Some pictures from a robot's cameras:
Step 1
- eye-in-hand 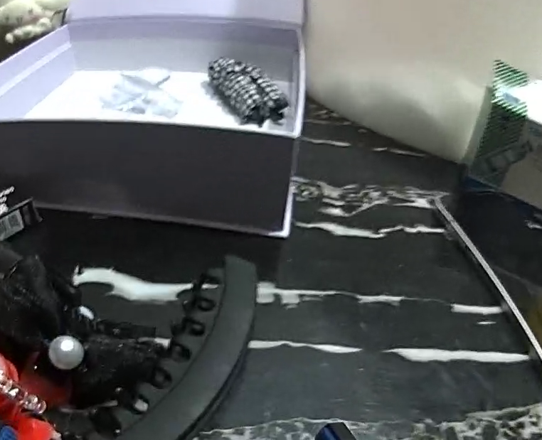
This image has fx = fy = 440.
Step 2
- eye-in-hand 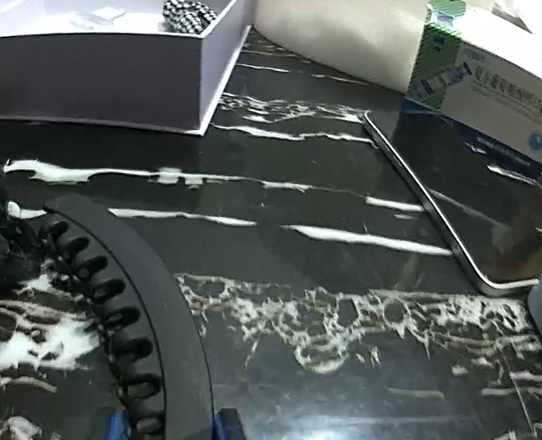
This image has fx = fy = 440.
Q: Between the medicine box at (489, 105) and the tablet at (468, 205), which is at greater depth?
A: The medicine box
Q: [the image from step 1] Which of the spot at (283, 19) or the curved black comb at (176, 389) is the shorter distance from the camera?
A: The curved black comb at (176, 389)
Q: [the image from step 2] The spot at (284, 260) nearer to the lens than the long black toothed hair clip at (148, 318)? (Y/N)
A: N
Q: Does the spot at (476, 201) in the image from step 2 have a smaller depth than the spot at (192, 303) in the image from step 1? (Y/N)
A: N
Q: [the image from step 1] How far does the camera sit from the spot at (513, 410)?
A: 16.3 cm
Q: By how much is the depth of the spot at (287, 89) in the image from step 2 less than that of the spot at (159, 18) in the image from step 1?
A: 6.6 cm
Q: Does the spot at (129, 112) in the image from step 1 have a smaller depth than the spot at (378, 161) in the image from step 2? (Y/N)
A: N
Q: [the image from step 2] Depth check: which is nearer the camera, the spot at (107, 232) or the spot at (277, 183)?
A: The spot at (107, 232)
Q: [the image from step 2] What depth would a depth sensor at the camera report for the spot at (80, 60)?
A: 21.0 cm
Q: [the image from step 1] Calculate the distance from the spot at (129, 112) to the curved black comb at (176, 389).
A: 24.6 cm
